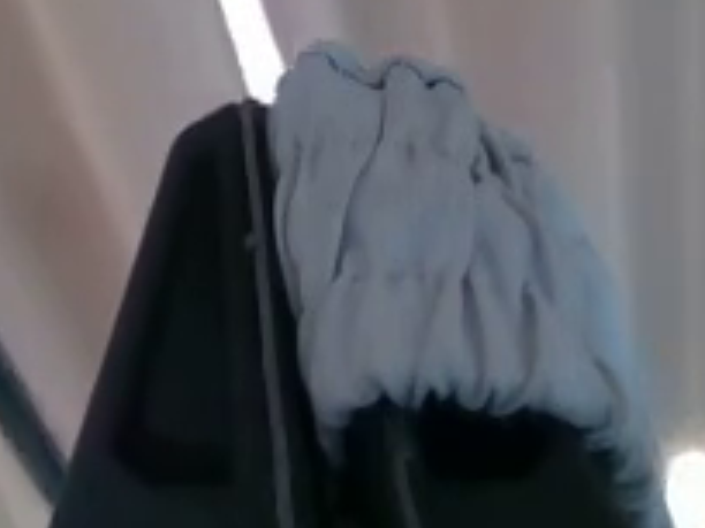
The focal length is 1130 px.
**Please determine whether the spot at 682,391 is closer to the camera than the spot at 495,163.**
No

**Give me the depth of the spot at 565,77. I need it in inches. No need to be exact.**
29

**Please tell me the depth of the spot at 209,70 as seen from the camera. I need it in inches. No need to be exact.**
27

